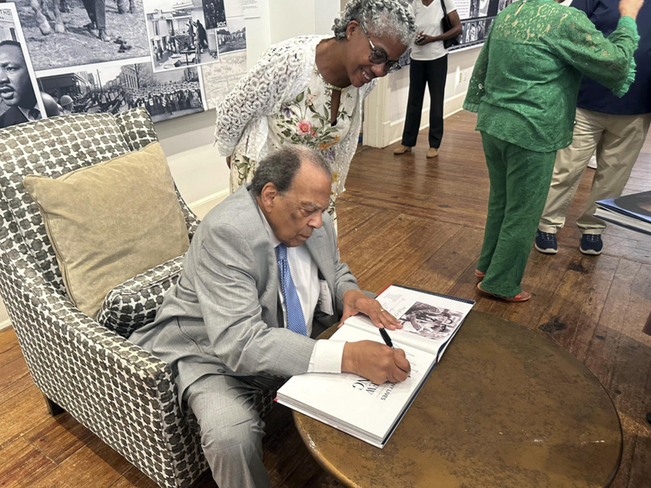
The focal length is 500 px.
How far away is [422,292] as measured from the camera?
4.94 feet

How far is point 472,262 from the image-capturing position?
2.91 m

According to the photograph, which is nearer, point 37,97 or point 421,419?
point 421,419

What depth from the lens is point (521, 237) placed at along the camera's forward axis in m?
2.28

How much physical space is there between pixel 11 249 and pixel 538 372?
4.89ft

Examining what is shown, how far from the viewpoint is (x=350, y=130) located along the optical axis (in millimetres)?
1878

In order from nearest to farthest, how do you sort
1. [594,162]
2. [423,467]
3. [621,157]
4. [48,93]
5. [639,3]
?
[423,467], [639,3], [48,93], [621,157], [594,162]

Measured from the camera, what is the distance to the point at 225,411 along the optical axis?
49.4 inches

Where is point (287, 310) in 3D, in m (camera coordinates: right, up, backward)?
(-0.11, -0.19, -1.44)

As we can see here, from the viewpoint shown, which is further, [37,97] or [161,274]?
[37,97]

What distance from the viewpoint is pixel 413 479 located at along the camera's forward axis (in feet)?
3.10

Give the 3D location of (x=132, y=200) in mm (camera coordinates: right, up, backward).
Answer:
(-621, 141, -1615)

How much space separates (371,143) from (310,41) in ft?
11.4

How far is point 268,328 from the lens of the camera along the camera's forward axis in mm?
1285

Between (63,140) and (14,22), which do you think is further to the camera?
(14,22)

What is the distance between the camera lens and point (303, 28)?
10.4ft

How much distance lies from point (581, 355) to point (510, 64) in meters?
1.23

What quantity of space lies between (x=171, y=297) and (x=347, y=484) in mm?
758

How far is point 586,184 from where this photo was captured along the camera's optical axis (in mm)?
4001

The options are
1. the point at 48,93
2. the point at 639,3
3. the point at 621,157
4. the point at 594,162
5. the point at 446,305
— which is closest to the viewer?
the point at 446,305

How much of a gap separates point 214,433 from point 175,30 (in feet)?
7.36

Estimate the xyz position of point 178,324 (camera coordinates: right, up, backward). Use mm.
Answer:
(-413, -228, -1415)

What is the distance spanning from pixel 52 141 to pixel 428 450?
143 cm
